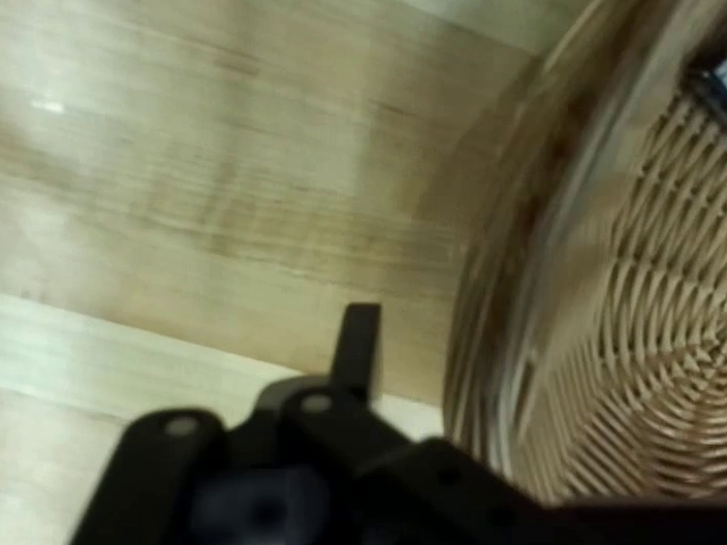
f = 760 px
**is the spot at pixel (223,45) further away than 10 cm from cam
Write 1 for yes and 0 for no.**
1

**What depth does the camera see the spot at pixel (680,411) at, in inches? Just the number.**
9.0

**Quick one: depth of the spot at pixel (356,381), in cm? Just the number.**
12.6

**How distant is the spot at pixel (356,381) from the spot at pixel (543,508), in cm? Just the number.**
4.7

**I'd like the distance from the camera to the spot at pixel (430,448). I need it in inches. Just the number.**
3.8

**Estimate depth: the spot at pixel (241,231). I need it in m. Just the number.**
0.210

